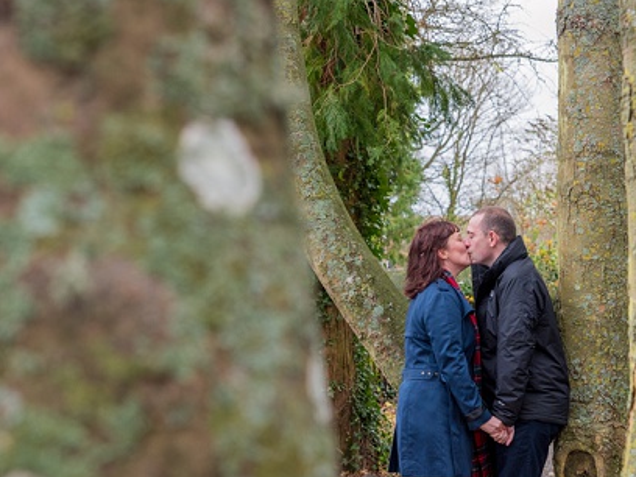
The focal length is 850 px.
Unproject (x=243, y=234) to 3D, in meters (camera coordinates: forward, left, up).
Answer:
(0.89, 0.08, 0.00)

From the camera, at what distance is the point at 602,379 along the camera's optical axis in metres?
4.44

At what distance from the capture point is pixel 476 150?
699 inches

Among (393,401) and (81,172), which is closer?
(81,172)

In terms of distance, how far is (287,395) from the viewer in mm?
887

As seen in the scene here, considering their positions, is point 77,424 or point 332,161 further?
point 332,161

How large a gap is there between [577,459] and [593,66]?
2.15m

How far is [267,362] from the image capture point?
34.2 inches

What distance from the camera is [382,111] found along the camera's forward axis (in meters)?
7.05

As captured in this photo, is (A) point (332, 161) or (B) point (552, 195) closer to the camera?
(A) point (332, 161)

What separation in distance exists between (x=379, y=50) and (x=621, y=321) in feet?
11.3

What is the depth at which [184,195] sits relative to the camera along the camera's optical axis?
88cm

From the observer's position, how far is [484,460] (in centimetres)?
467

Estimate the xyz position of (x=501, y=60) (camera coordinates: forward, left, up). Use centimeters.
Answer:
(1059, -229, 224)

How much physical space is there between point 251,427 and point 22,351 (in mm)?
229

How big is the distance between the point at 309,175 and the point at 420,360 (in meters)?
1.19

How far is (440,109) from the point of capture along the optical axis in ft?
24.9

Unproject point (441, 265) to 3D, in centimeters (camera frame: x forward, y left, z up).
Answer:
(479, -70, -15)

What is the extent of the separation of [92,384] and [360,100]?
6570 mm

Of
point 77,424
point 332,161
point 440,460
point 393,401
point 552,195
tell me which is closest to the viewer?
point 77,424

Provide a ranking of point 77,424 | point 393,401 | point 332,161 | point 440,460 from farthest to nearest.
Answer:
point 393,401 → point 332,161 → point 440,460 → point 77,424

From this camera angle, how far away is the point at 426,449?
179 inches

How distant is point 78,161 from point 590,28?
14.0 ft
